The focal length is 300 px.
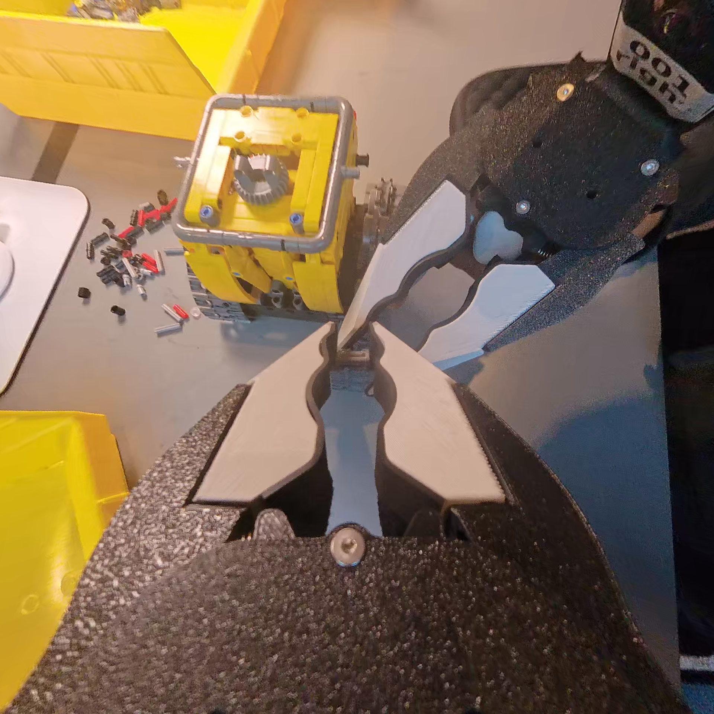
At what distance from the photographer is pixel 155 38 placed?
0.700 feet

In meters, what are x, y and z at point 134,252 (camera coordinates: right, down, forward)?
(-0.216, -0.102, 0.291)

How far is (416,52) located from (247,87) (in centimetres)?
18.4

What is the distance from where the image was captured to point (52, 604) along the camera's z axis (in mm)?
223

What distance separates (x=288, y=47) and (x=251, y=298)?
0.327 metres

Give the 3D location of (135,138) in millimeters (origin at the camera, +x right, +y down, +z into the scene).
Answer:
(-238, -234, 321)

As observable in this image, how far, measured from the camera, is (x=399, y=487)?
71mm

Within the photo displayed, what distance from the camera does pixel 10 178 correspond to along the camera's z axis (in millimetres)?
316

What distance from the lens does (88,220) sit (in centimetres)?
30.2

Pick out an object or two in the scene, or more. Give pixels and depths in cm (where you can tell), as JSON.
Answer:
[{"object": "dark grey track chain", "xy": [349, 373]}, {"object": "grey table", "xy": [116, 370], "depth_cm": 26.5}, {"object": "grey gear", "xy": [263, 179], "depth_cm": 16.6}]

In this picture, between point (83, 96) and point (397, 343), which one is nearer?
point (397, 343)

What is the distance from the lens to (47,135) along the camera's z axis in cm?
33.1

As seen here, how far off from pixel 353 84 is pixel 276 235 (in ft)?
0.924

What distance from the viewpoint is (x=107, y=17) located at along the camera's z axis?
350mm

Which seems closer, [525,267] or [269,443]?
[269,443]

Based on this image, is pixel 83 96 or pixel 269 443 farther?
pixel 83 96

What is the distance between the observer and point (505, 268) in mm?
135

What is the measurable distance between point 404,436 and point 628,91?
15.3 cm
